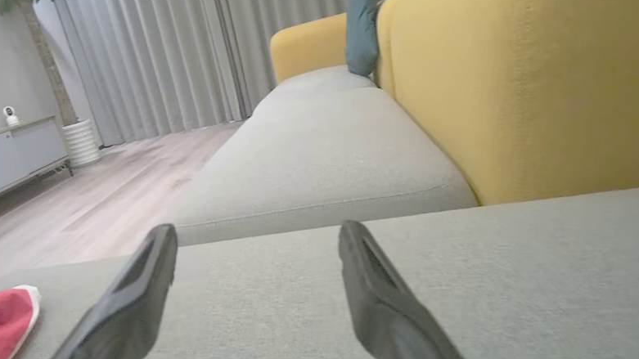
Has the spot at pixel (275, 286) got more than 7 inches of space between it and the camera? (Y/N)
Y
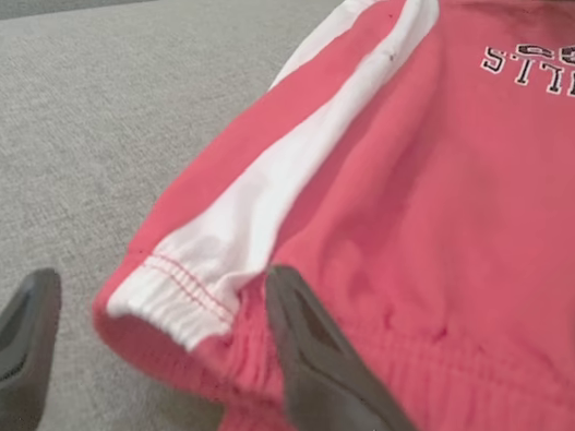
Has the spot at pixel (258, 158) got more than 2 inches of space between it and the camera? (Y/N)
Y
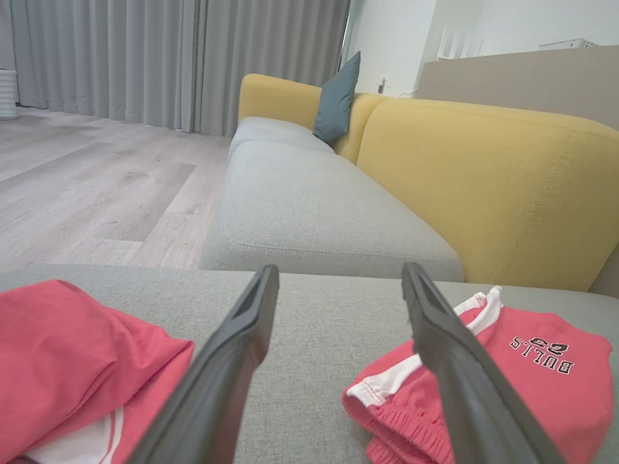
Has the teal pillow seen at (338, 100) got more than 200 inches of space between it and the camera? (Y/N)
N
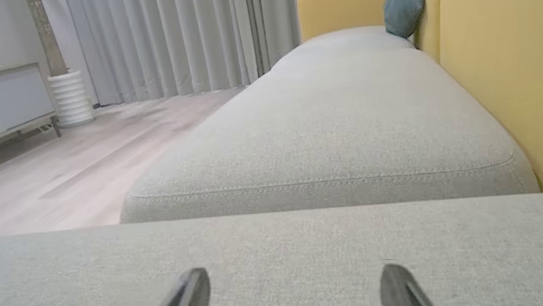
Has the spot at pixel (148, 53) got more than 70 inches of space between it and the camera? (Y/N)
Y
